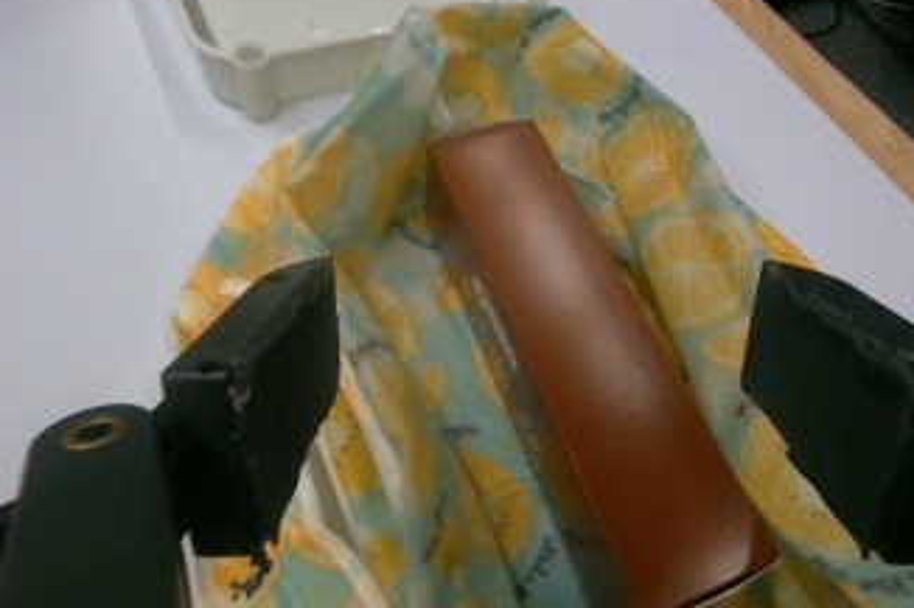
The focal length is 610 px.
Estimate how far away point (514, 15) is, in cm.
27.5
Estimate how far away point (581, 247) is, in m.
0.230
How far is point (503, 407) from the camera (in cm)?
24.8
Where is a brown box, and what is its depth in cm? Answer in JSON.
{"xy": [657, 519], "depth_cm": 18.1}
